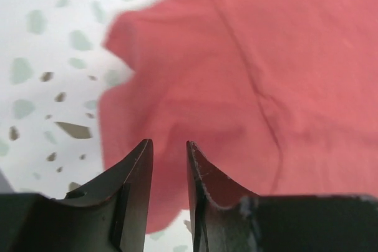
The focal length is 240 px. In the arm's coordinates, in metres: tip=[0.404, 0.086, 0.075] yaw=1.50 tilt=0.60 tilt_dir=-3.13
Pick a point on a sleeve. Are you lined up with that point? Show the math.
Sleeve: pixel (142, 77)
Spot straight below the gripper: (176, 115)
Offset right in the picture: about -0.028 m
Offset up in the picture: about 0.033 m
Picture right, in the arm's axes = (cos(yaw), sin(yaw)) = (cos(1.50), sin(1.50)) = (0.071, 0.997)
Picture up, in the arm's axes = (-sin(yaw), cos(yaw)) = (-0.997, 0.071)
Move = offset right * picture right + offset up * picture up = -0.028 * (0.071, 0.997) + 0.033 * (-0.997, 0.071) = (-0.035, -0.026) m
Goal = tip + move = (0.404, 0.086) + (-0.035, -0.026) = (0.369, 0.060) m
Distance to move = sqrt((-0.035)^2 + (-0.026)^2) = 0.044 m
Lined up (within 0.02 m)? 0.044 >= 0.02, so no
